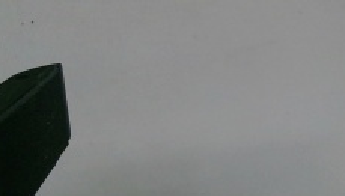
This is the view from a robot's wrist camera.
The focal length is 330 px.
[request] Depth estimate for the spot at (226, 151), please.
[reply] 0.221 metres
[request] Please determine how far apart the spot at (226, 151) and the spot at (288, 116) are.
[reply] 0.059 metres
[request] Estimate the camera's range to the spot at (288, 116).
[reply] 0.241 metres
